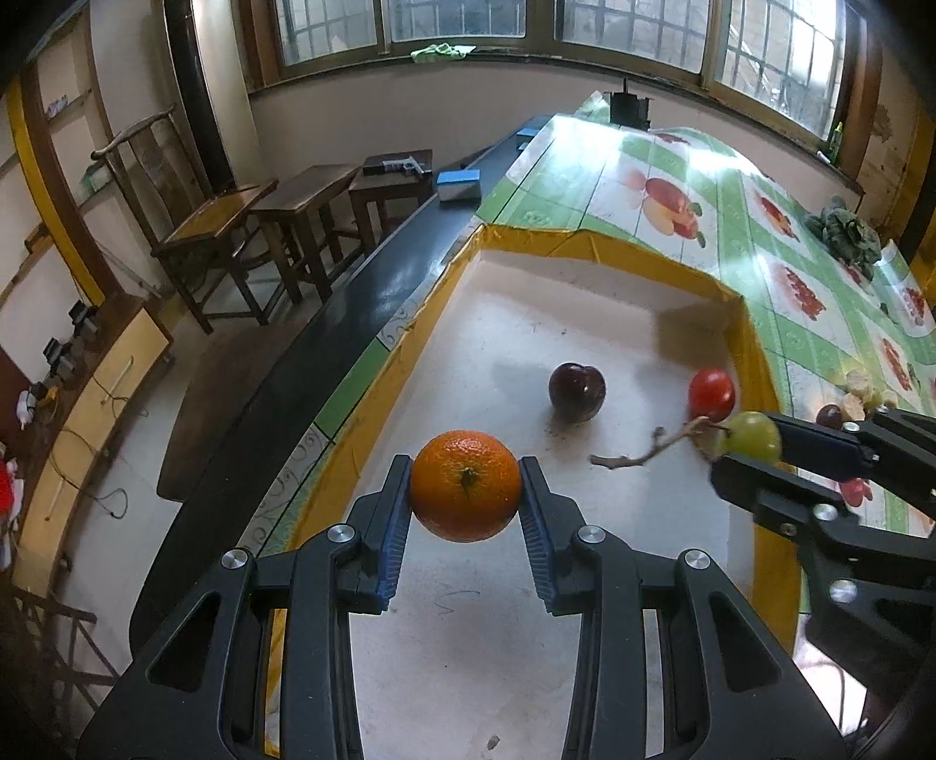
Prompt: If the image were rotated a full 360 degrees, which side would the red tomato @ (x=709, y=389) be on, left or right?
Response: right

Prompt: If the red tomato @ (x=709, y=389) were slid straight toward the orange fruit @ (x=466, y=484), would it move right or left across the image?
Response: left

Prompt: Would the red tomato @ (x=709, y=389) need a longer hook than the orange fruit @ (x=466, y=484) to pull it in to the camera?
Response: yes

